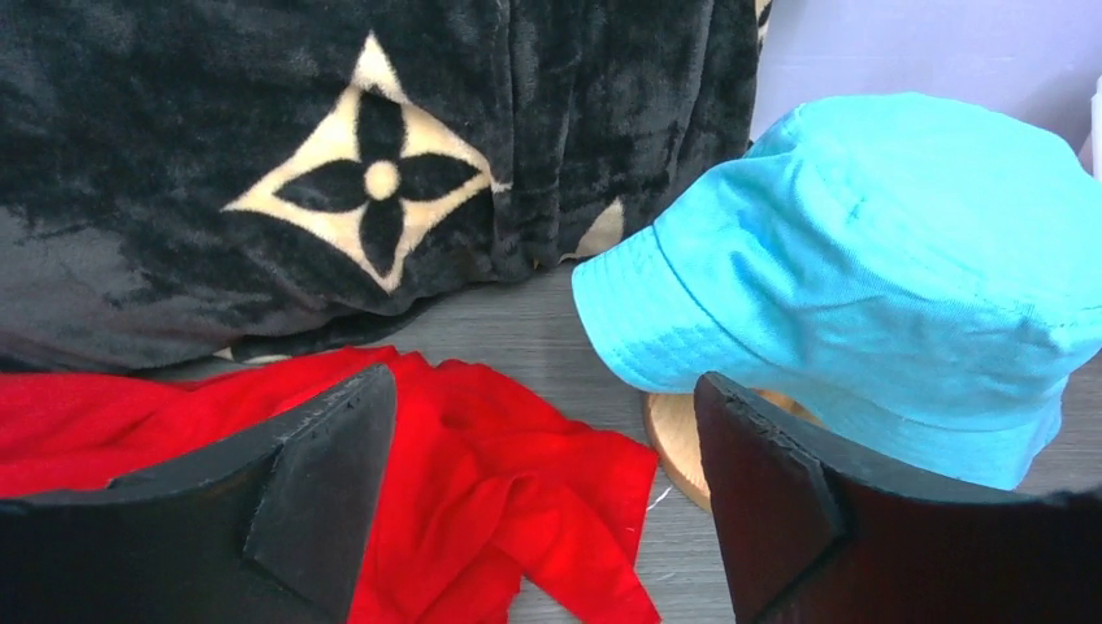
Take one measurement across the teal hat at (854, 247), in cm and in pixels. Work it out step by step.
Real size ≈ 14.7 cm
Opposite edges: (809, 409), (898, 94)
Apparent size = √((898 - 809)² + (409 - 94)²) = 327 px
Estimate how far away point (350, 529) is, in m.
0.115
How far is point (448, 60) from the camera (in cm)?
27.6
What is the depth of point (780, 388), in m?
0.261
